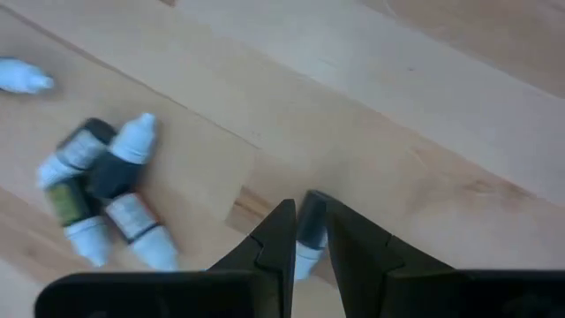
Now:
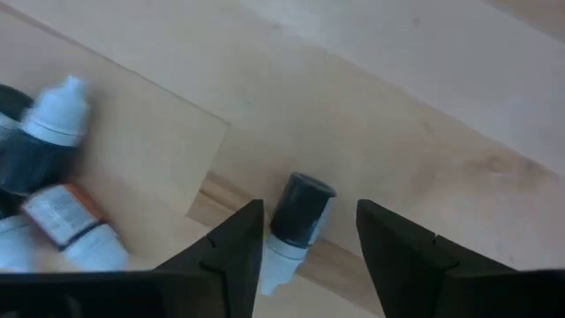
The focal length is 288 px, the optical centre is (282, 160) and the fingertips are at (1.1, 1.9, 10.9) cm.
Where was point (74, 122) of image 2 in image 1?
[145, 146]
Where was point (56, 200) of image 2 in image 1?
[128, 205]
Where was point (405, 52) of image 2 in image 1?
[404, 95]
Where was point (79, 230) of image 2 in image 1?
[142, 228]
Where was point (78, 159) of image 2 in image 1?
[142, 174]
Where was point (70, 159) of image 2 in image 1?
[139, 174]
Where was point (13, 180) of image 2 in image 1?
[100, 188]
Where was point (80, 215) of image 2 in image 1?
[144, 217]
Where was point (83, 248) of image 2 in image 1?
[145, 243]
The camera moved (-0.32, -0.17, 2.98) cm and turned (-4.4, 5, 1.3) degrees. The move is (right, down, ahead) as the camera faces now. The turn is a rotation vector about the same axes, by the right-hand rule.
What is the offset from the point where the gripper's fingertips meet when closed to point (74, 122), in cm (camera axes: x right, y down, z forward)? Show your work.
In image 1: (145, 146)
Lens distortion: small
With the camera's turn undone = (145, 146) rotated by (4.4, -5, -1.3) degrees = (111, 126)
Shift in x = 111 − 74 = 37 px
Pixels from centre = 111 − 282 = -171 px
Depth = (focal length × move right − pixels from centre × move ahead) ÷ shift = (288 × (-0.32) − (-171) × 2.98) ÷ 37 = (-92.16 − (-509.58)) ÷ 37 = 417.42 ÷ 37 = 11.3 cm
Right of the camera = (x − centre x) × depth ÷ focal length = (74 − 282) × 11.3 ÷ 288 = -8.2 cm
Down from the camera = (y − centre y) × depth ÷ focal length = (122 − 160) × 11.3 ÷ 288 = -1.5 cm
Offset = (right, down, depth) − fingertips = (-8.2, -1.5, 11.3) − (1.1, 1.9, 10.9) = (-9.3, -3.4, 0.4) cm
If I closed now, would that point be between the fingertips? no
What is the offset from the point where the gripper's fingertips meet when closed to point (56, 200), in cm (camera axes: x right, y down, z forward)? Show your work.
In image 1: (128, 205)
Lens distortion: small
With the camera's turn undone = (128, 205) rotated by (4.4, -5, -1.3) degrees = (97, 188)
Shift in x = 97 − 56 = 41 px
Pixels from centre = 97 − 282 = -185 px
Depth = (focal length × move right − pixels from centre × move ahead) ÷ shift = (288 × (-0.32) − (-185) × 2.98) ÷ 41 = (-92.16 − (-551.3)) ÷ 41 = 459.14 ÷ 41 = 11.2 cm
Right of the camera = (x − centre x) × depth ÷ focal length = (56 − 282) × 11.2 ÷ 288 = -8.8 cm
Down from the camera = (y − centre y) × depth ÷ focal length = (200 − 160) × 11.2 ÷ 288 = 1.6 cm
Offset = (right, down, depth) − fingertips = (-8.8, 1.6, 11.2) − (1.1, 1.9, 10.9) = (-9.9, -0.3, 0.3) cm
If I closed now, would that point be between the fingertips? no
